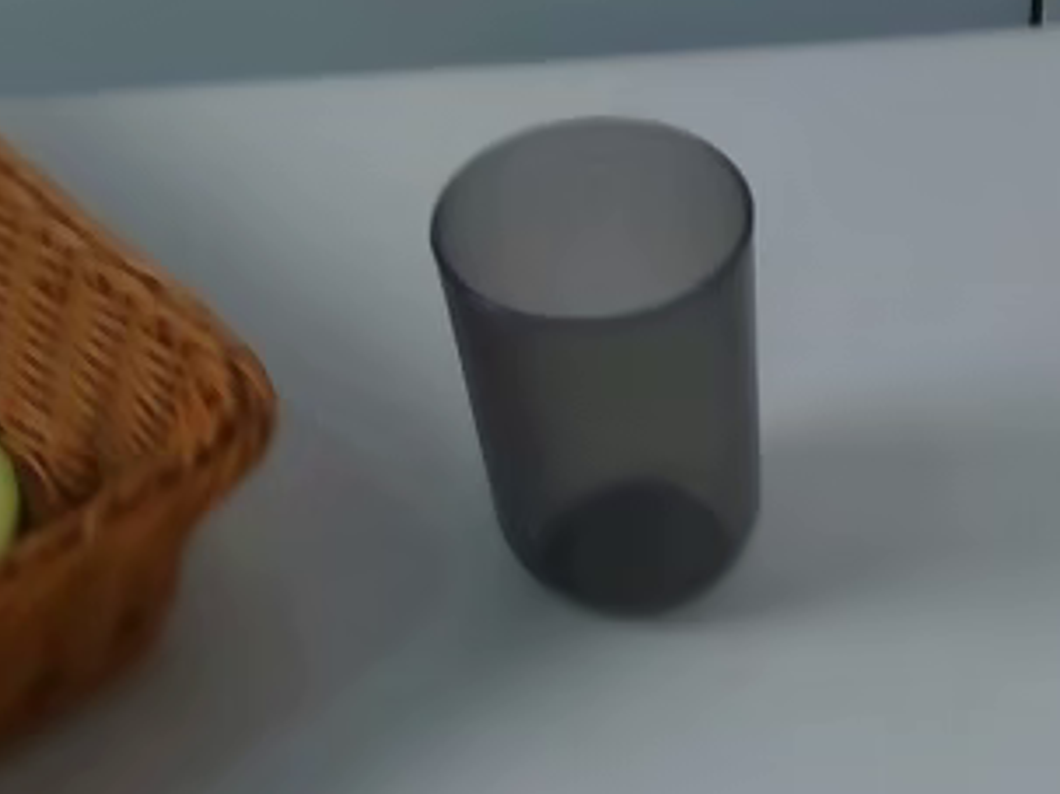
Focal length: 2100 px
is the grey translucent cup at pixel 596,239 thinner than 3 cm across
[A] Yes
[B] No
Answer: B
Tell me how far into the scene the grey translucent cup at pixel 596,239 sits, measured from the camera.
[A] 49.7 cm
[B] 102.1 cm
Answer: A
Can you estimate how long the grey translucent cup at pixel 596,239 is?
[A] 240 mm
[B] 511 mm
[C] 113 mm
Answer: C
